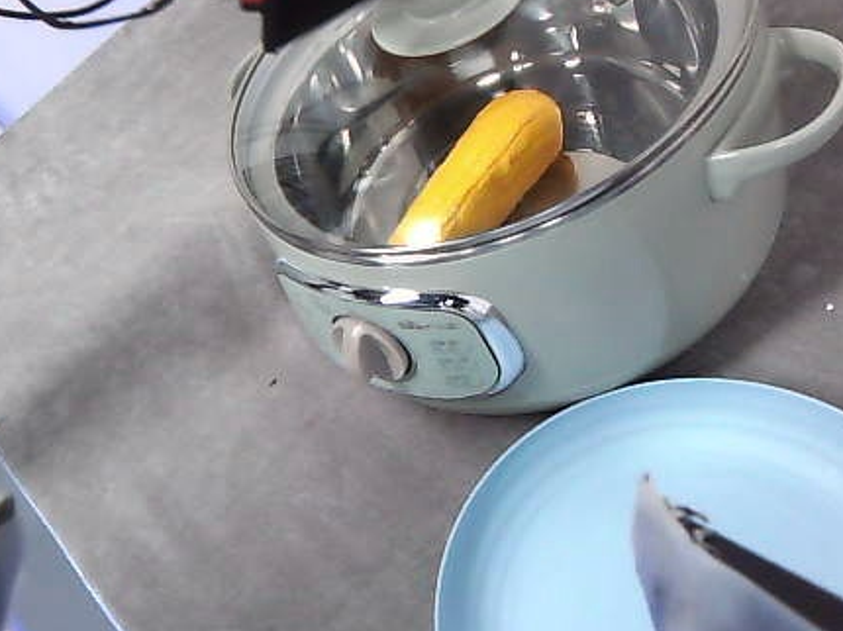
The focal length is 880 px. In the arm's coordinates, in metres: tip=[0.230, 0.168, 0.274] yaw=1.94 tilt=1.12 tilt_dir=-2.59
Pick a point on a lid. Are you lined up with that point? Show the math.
Lid: at (614, 0)
Spot straight below the gripper: below the image
Error right in the image ≈ 0.097 m
Error up in the image ≈ 0.356 m
Image right, in the arm's axes = (cos(yaw), sin(yaw)) = (cos(1.94), sin(1.94)) = (-0.361, 0.933)
Image up, in the arm's axes = (-sin(yaw), cos(yaw)) = (-0.933, -0.361)
Move = error right × image right + error up × image up = 0.097 × (-0.361, 0.933) + 0.356 × (-0.933, -0.361) = (-0.367, -0.038) m
New position = tip + move = (0.230, 0.168) + (-0.367, -0.038) = (-0.137, 0.130) m
Length of the move = √((-0.367)² + (-0.038)²) = 0.369 m
Lined up (within 0.02 m)? 0.369 ≥ 0.02, so no
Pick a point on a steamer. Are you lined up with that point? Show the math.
Steamer: at (634, 275)
Spot straight below the gripper: below the image
Error right in the image ≈ 0.069 m
Error up in the image ≈ 0.183 m
Image right, in the arm's axes = (cos(yaw), sin(yaw)) = (cos(1.94), sin(1.94)) = (-0.361, 0.933)
Image up, in the arm's axes = (-sin(yaw), cos(yaw)) = (-0.933, -0.361)
Move = error right × image right + error up × image up = 0.069 × (-0.361, 0.933) + 0.183 × (-0.933, -0.361) = (-0.196, -0.002) m
New position = tip + move = (0.230, 0.168) + (-0.196, -0.002) = (0.034, 0.166) m
Length of the move = √((-0.196)² + (-0.002)²) = 0.196 m
Lined up (within 0.02 m)? 0.196 ≥ 0.02, so no
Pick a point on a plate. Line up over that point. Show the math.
Plate: at (565, 582)
Spot straight below the gripper: below the image
Error right in the image ≈ 0.013 m
Error up in the image ≈ 0.104 m
Image right, in the arm's axes = (cos(yaw), sin(yaw)) = (cos(1.94), sin(1.94)) = (-0.361, 0.933)
Image up, in the arm's axes = (-sin(yaw), cos(yaw)) = (-0.933, -0.361)
Move = error right × image right + error up × image up = 0.013 × (-0.361, 0.933) + 0.104 × (-0.933, -0.361) = (-0.102, -0.025) m
New position = tip + move = (0.230, 0.168) + (-0.102, -0.025) = (0.128, 0.143) m
Length of the move = √((-0.102)² + (-0.025)²) = 0.105 m
Lined up before moving (within 0.02 m)? 0.105 ≥ 0.02, so no
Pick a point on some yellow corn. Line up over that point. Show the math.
Yellow corn: at (487, 163)
Spot straight below the gripper: below the image
Error right in the image ≈ 0.019 m
Error up in the image ≈ 0.285 m
Image right, in the arm's axes = (cos(yaw), sin(yaw)) = (cos(1.94), sin(1.94)) = (-0.361, 0.933)
Image up, in the arm's axes = (-sin(yaw), cos(yaw)) = (-0.933, -0.361)
Move = error right × image right + error up × image up = 0.019 × (-0.361, 0.933) + 0.285 × (-0.933, -0.361) = (-0.273, -0.085) m
New position = tip + move = (0.230, 0.168) + (-0.273, -0.085) = (-0.043, 0.083) m
Length of the move = √((-0.273)² + (-0.085)²) = 0.286 m
Lined up before moving (within 0.02 m)? 0.286 ≥ 0.02, so no
